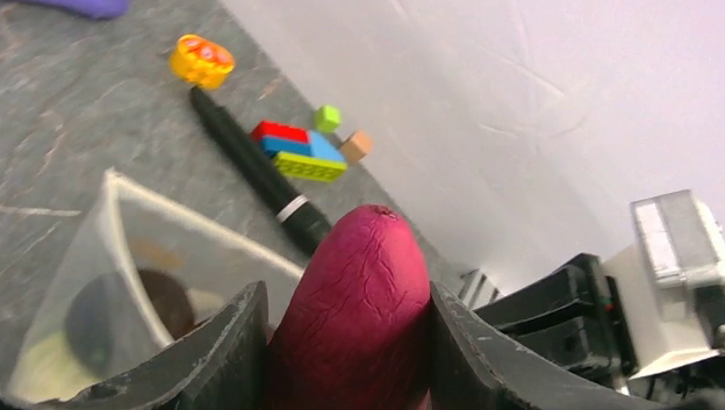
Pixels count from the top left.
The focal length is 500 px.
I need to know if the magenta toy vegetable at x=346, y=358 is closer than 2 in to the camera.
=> No.
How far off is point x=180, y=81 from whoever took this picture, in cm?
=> 56.6 cm.
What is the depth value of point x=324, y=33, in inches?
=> 26.5 in.
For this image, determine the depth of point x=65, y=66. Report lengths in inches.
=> 19.1 in.
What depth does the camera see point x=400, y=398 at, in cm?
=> 11.9 cm.
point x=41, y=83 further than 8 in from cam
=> Yes.
